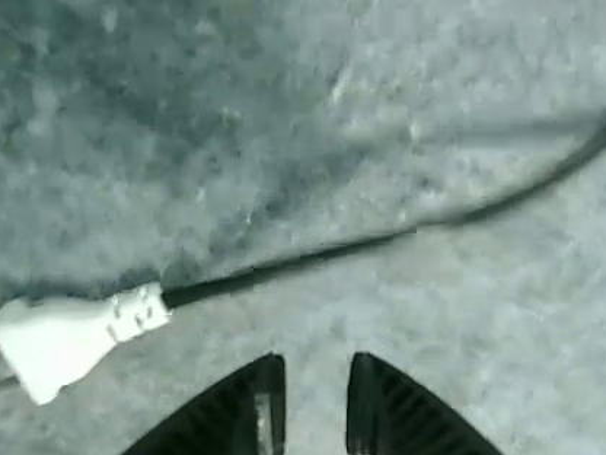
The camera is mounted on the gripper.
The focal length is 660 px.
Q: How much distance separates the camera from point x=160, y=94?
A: Approx. 0.156 m
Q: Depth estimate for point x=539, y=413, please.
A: Approx. 0.175 m
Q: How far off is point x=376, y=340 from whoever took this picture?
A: Approx. 0.170 m
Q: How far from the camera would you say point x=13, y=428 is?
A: Approx. 0.174 m
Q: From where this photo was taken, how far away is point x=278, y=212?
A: Approx. 0.162 m
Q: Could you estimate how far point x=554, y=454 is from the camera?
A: Approx. 0.178 m
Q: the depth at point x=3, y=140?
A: Approx. 0.158 m
